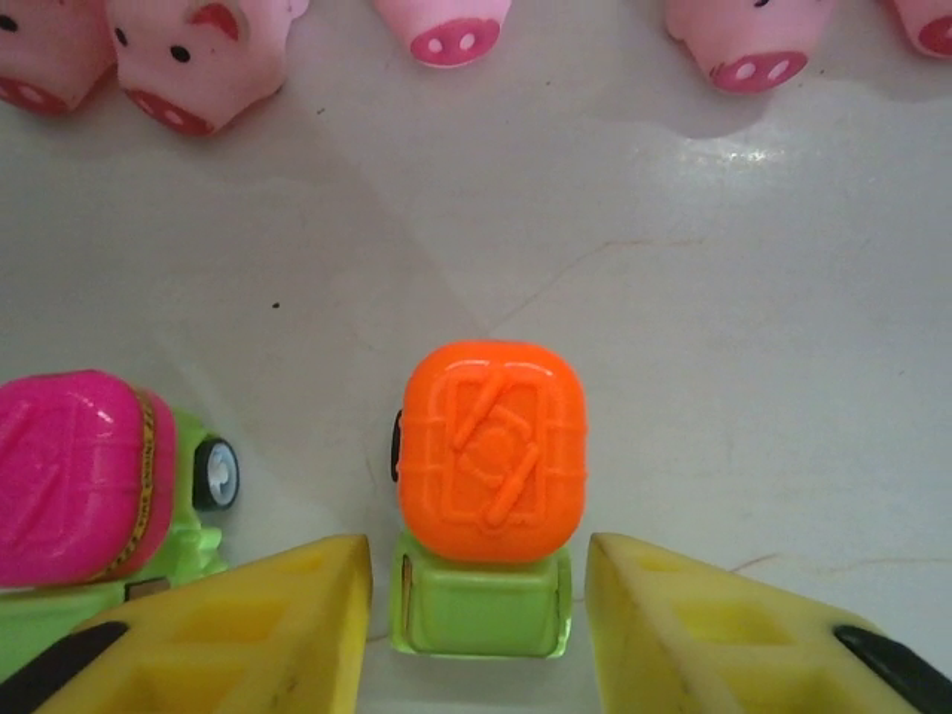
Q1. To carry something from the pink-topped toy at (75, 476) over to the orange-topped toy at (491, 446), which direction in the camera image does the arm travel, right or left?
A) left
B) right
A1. B

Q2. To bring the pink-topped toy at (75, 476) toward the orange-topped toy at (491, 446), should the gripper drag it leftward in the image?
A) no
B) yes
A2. A

